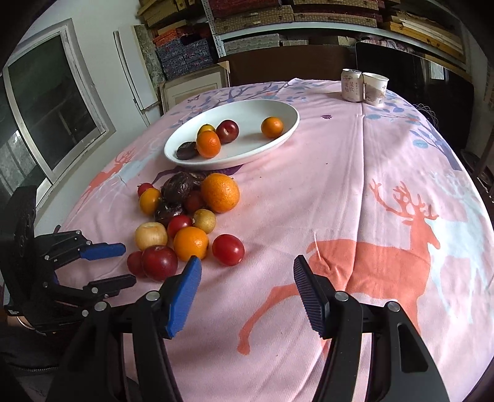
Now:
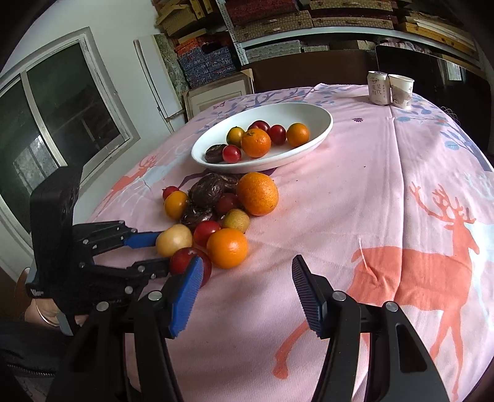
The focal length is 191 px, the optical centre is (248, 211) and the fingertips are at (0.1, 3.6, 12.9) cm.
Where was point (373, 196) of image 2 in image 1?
[332, 192]
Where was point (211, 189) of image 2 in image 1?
[180, 187]
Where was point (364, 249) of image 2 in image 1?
[318, 241]
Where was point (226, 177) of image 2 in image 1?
[195, 175]
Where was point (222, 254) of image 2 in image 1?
[188, 248]
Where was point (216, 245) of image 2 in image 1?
[181, 242]
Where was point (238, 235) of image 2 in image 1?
[200, 233]
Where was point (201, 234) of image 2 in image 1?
[173, 229]
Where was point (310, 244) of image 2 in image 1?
[269, 237]
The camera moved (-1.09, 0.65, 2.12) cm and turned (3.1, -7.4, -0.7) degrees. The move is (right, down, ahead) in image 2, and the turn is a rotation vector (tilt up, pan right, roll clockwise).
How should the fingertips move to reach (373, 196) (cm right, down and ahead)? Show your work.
Same point in image 1: (332, 192)
Lens distortion: too large to triangulate
Estimated depth ~ 17.5 cm
Right of the camera ~ 13.7 cm
Down from the camera ~ -1.6 cm
Offset = (right, down, depth) - fingertips = (13.7, -1.6, 17.5) - (0.1, 3.6, 12.9) = (13.6, -5.2, 4.6) cm
Is that point where the fingertips would close? no
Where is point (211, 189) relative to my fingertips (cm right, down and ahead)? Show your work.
Same point in image 1: (180, 187)
Lens distortion: small
With the camera's turn undone = (180, 187) rotated by (-3.1, 7.4, 0.7) degrees = (207, 197)
Disparity in y = 197 - 189 = 8 px, too small to triangulate
Estimated depth ~ 19.4 cm
Right of the camera = (x - centre x) * depth / focal length = (211 - 248) * 19.4 / 191 = -3.8 cm
Down from the camera = (y - centre y) * depth / focal length = (189 - 211) * 19.4 / 191 = -2.2 cm
Offset = (right, down, depth) - fingertips = (-3.8, -2.2, 19.4) - (0.1, 3.6, 12.9) = (-3.9, -5.8, 6.5) cm
Is that point where the fingertips would close? no
